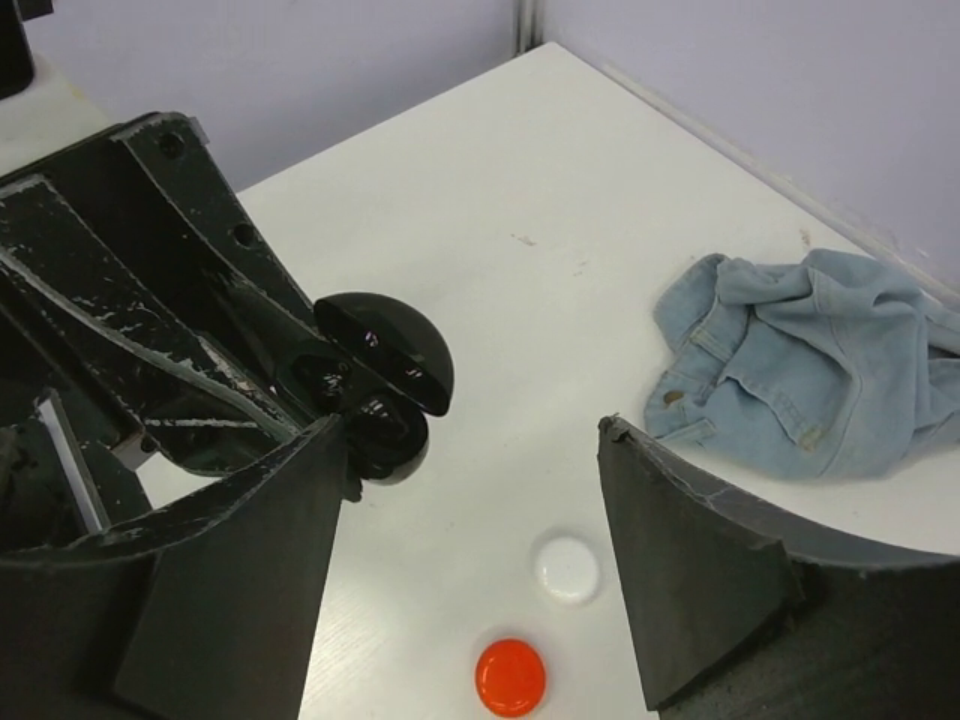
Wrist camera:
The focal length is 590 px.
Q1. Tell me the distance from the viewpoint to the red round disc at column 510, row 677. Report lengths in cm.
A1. Approx. 40 centimeters

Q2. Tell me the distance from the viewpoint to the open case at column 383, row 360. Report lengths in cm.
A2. Approx. 16 centimeters

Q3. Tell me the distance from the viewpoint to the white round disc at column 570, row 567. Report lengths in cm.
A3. Approx. 45 centimeters

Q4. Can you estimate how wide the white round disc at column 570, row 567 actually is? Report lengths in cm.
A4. Approx. 5 centimeters

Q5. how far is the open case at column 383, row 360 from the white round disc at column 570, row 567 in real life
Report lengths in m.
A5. Approx. 0.35 meters

